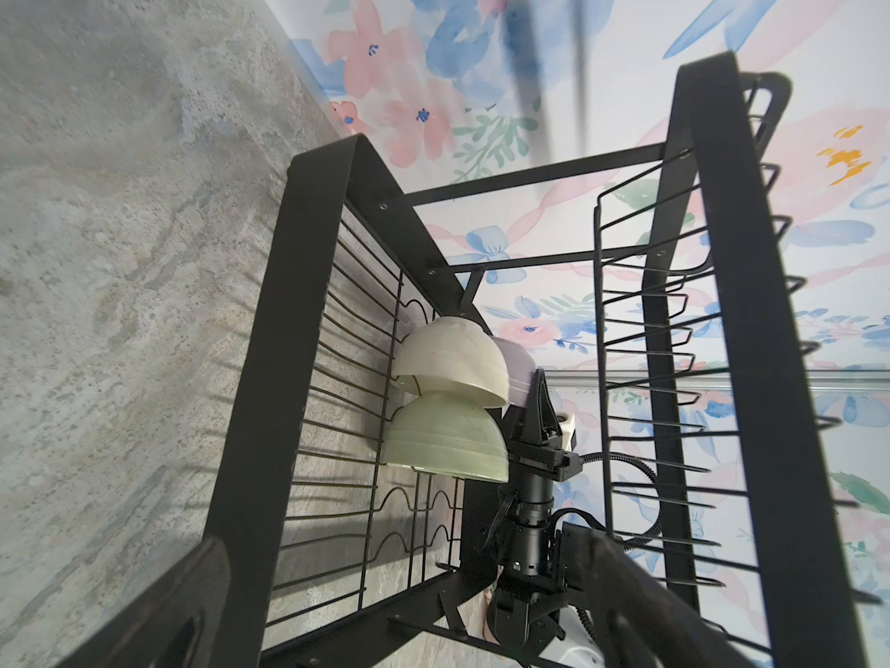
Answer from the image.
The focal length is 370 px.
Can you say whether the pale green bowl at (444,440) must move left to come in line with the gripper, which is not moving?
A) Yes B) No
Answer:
A
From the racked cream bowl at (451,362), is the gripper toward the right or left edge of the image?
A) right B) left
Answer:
B
